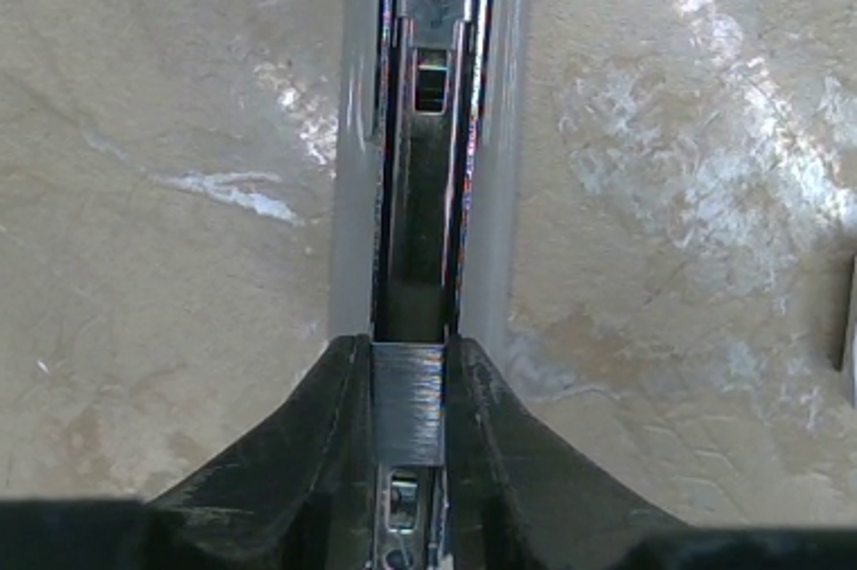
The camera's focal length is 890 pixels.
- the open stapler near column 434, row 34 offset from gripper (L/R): Right 0.4 centimetres
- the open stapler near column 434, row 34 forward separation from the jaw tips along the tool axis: 3.5 centimetres
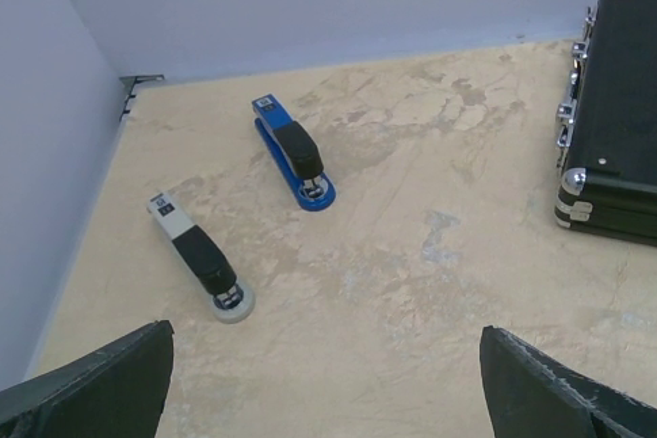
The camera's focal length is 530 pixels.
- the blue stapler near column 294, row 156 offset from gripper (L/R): Left 4.3 centimetres
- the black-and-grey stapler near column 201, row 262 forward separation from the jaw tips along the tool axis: 18.5 centimetres
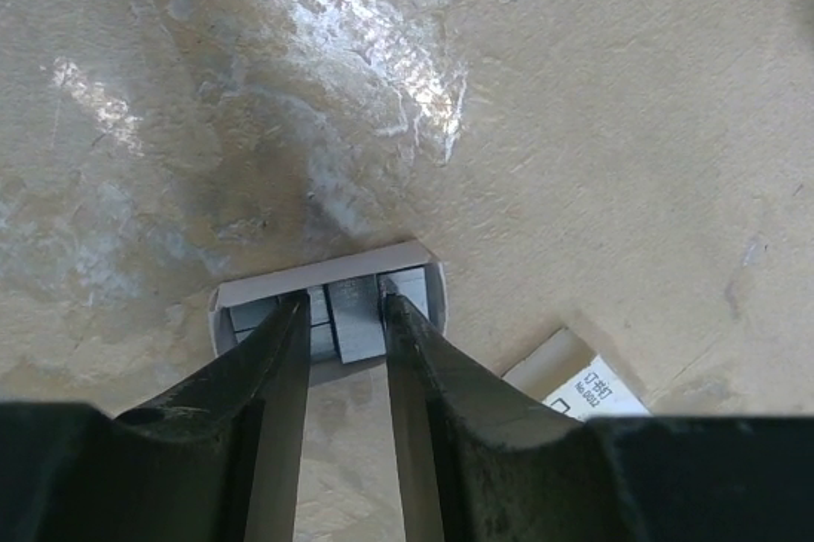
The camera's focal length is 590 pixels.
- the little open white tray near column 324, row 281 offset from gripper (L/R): Left 0.5 centimetres
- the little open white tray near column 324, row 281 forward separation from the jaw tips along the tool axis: 0.5 centimetres
